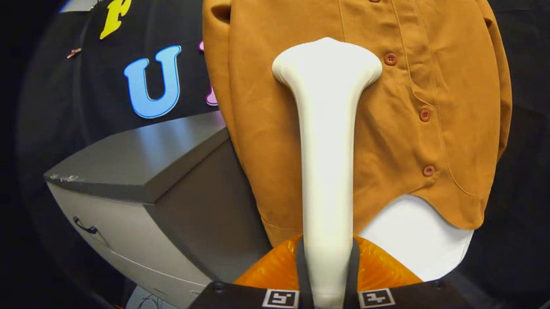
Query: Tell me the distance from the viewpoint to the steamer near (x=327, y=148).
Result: Maybe 12.9 cm.
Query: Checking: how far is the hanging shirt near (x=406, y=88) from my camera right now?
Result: About 19.3 cm from the camera.
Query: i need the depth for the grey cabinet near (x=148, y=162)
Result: I'd say 15.7 cm.
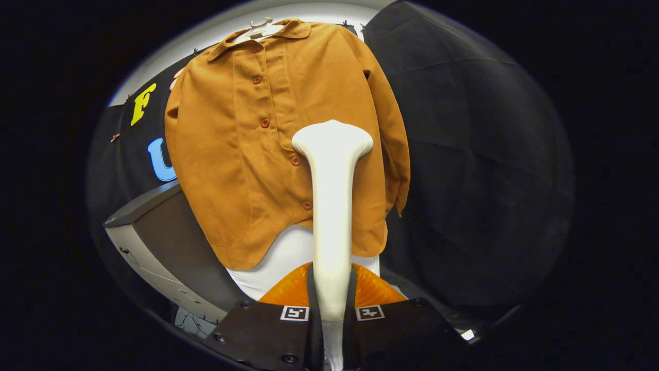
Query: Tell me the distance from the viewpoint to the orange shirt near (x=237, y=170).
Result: Maybe 22.8 cm.
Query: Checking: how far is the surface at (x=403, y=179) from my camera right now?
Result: About 36.4 cm from the camera.
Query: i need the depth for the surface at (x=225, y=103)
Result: I'd say 20.2 cm.
